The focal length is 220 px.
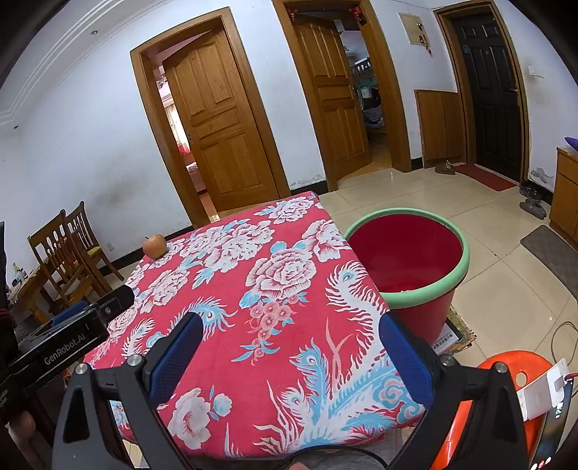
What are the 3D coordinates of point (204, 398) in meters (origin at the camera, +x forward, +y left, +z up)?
(0.189, 0.093, -0.160)

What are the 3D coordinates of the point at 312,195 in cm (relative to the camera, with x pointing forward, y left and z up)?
(57.7, -6.0, 15.0)

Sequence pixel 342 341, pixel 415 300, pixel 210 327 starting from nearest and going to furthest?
pixel 342 341
pixel 415 300
pixel 210 327

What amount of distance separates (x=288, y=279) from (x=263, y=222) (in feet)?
0.742

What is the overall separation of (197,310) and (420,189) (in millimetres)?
1926

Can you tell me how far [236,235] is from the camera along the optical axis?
499mm

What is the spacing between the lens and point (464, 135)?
1744 millimetres

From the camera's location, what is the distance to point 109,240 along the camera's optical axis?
1859 mm

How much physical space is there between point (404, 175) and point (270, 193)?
1400 mm

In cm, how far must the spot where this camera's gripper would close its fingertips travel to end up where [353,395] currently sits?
11.3

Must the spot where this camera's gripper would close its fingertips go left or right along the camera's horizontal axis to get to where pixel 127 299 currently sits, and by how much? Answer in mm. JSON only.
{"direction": "left", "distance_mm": 131}

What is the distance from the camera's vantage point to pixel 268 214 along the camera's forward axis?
1.790 feet

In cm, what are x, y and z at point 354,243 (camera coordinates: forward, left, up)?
(43.7, -13.0, 1.7)

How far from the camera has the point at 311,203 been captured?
53.3 cm

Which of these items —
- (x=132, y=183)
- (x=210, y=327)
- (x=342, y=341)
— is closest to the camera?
(x=342, y=341)

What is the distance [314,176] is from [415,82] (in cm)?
153.2

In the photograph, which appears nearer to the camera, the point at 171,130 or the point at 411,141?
the point at 171,130

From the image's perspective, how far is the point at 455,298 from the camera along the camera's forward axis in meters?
0.742

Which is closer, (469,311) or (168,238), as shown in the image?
(469,311)

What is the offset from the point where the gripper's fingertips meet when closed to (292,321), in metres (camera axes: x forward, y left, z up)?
(0.127, -0.002, -0.047)

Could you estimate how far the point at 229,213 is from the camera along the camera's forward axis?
2.291 metres

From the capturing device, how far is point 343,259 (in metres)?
0.322

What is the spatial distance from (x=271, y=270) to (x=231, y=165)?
2.023m

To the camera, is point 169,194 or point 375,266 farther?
point 169,194

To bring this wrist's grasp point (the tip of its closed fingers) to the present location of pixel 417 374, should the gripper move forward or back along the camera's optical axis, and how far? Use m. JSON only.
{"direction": "back", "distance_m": 0.063}

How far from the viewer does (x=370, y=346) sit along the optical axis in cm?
19.9

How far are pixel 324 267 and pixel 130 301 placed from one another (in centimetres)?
25.5
